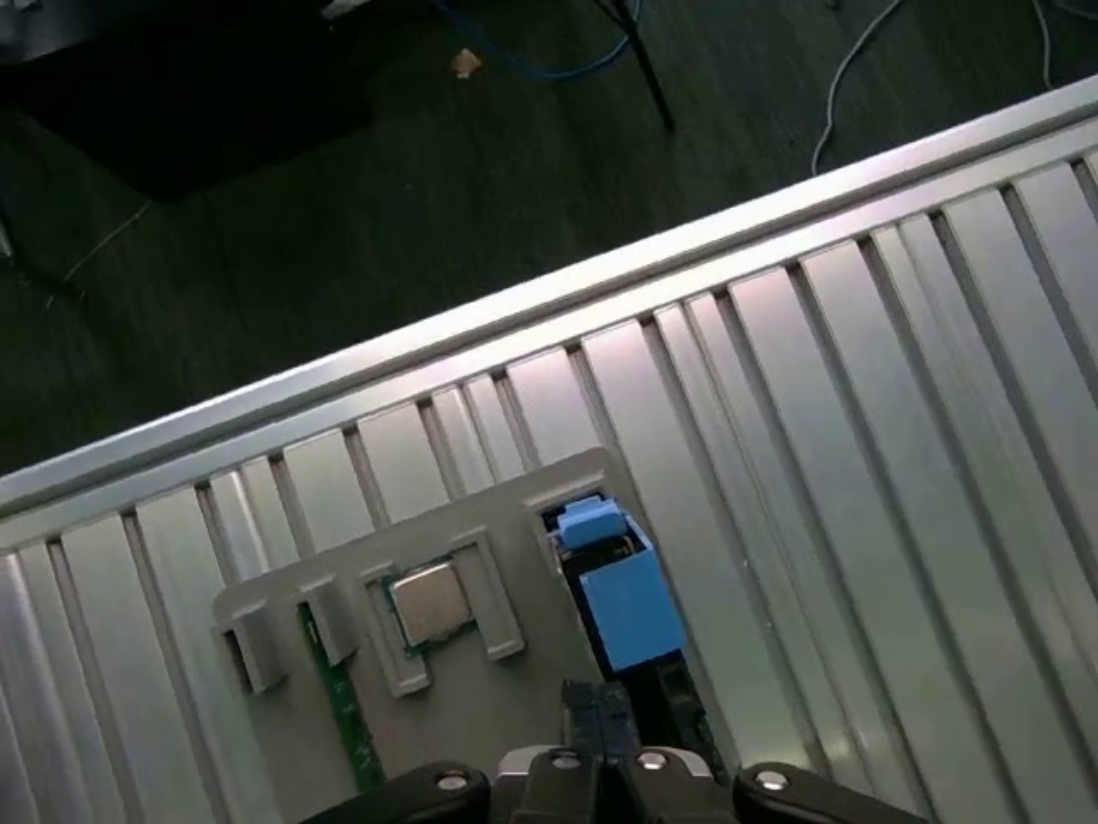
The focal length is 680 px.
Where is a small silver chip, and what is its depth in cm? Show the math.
Position in the image: (429, 599)
Endpoints: (418, 571), (442, 637)
Size in the image = √((442 - 418)² + (637 - 571)²) = 70 px
Physical size ≈ 3.2 cm
Depth = focal length × physical size / size in the image = 680 × 3.2 / 70 = 31.1 cm
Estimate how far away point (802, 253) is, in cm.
34.4
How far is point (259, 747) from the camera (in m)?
0.317
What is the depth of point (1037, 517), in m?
0.329
